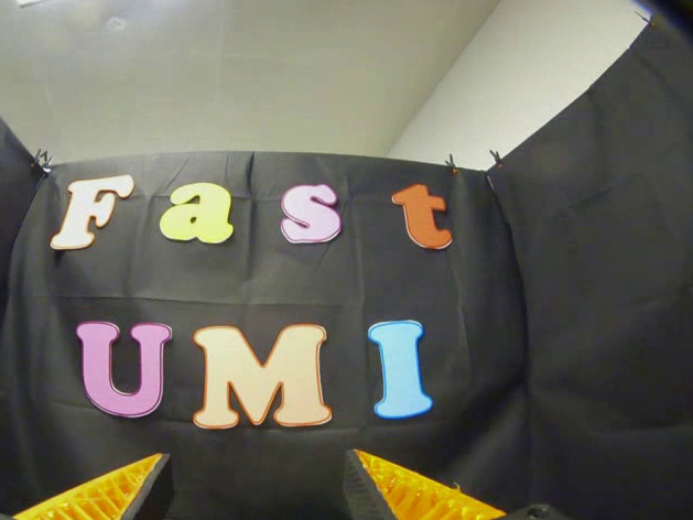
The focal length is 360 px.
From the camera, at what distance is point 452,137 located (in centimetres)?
195.9

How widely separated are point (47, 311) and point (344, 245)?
37.21 inches

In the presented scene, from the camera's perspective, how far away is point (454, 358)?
0.997 metres

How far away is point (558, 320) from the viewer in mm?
978

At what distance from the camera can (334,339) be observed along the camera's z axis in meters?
0.954

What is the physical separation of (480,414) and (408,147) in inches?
81.69

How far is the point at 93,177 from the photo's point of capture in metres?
1.071

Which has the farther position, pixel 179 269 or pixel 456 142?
pixel 456 142

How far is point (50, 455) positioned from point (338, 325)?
3.070 feet

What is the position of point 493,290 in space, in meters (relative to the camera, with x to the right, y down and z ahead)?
(0.491, 0.089, 1.135)

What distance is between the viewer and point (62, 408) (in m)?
0.672

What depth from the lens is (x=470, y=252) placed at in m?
1.201

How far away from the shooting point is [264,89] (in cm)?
203.6

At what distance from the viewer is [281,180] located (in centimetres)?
123.1

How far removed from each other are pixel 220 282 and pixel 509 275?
94.8cm

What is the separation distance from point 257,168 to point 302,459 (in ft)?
3.521

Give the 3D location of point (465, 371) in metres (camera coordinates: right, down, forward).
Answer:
(0.365, 0.344, 0.982)

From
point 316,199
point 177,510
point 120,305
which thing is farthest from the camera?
point 316,199

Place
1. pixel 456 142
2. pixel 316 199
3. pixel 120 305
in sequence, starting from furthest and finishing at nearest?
pixel 456 142, pixel 316 199, pixel 120 305

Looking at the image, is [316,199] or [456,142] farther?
[456,142]

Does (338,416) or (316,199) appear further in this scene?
(316,199)

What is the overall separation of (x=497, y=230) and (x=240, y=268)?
0.926 metres

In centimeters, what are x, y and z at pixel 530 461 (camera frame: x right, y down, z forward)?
(65.4, 66.0, 88.9)
